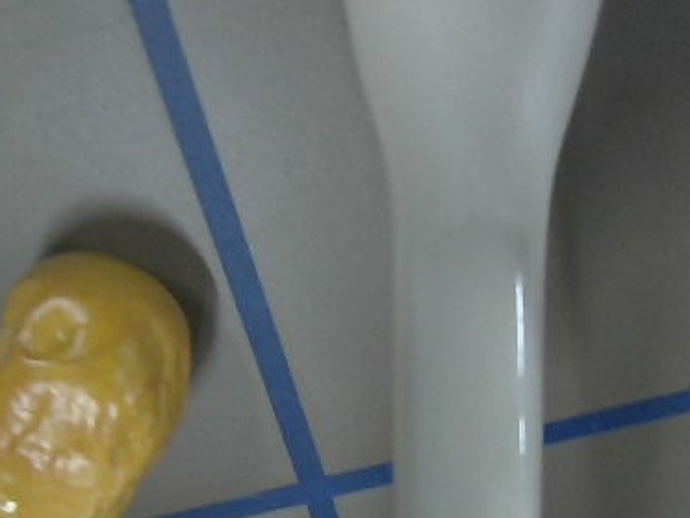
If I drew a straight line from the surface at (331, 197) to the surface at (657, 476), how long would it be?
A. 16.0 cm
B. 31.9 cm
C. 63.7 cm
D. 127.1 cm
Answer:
A
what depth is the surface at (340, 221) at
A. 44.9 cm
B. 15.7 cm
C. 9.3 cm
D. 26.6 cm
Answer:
D
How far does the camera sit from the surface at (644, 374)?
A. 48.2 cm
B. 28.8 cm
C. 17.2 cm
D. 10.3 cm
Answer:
B
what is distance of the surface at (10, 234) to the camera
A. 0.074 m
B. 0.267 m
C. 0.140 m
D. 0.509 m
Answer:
B
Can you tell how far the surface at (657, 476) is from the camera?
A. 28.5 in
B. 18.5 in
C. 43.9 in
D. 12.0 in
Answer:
D
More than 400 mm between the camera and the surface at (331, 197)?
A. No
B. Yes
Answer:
A
